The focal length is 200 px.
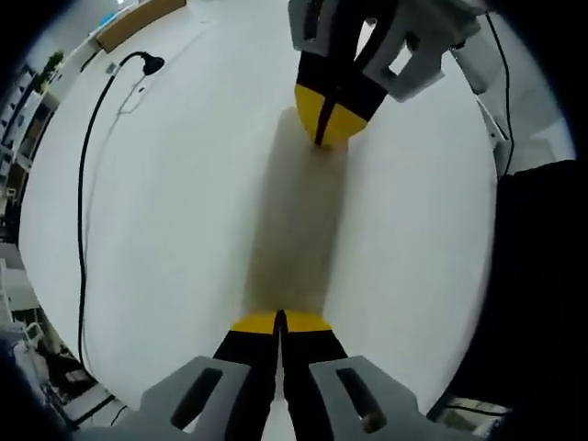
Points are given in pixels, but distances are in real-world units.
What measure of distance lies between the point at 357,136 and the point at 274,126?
0.079m

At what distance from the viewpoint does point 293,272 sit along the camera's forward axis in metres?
0.148

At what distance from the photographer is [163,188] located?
0.153m

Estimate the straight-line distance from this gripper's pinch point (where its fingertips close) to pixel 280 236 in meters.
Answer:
0.047

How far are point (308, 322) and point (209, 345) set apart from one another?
113mm

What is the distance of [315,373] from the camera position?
5.0 centimetres

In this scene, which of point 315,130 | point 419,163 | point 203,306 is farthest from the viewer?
point 419,163

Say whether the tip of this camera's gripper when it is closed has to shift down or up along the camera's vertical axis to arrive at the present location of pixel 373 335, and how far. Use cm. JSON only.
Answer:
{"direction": "down", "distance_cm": 5.3}

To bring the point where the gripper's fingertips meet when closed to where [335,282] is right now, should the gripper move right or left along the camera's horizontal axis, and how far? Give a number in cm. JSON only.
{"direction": "right", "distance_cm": 4.1}

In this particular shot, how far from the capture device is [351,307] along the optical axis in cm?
14.5

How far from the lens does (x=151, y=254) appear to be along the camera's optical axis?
146 mm

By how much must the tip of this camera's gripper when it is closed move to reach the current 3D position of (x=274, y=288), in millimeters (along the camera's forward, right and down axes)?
(22, -8, 1)

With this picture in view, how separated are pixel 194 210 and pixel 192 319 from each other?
0.095m

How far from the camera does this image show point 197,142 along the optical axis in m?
0.159

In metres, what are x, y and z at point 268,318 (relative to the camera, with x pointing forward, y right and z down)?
(0.095, -0.010, 0.052)

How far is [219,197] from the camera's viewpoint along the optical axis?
15.3cm

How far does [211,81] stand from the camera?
0.169m

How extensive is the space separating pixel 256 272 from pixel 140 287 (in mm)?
122

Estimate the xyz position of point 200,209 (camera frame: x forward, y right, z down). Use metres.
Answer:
(0.152, -0.073, -0.011)

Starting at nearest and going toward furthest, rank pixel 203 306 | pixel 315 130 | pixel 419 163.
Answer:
pixel 315 130
pixel 203 306
pixel 419 163

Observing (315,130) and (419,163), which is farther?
(419,163)

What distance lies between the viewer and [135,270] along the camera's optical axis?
14.3cm

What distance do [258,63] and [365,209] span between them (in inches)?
8.10

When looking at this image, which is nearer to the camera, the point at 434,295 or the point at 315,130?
the point at 315,130

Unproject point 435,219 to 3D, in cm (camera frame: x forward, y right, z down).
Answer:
(15.7, 15.2, -0.3)

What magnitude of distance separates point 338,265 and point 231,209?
97 mm
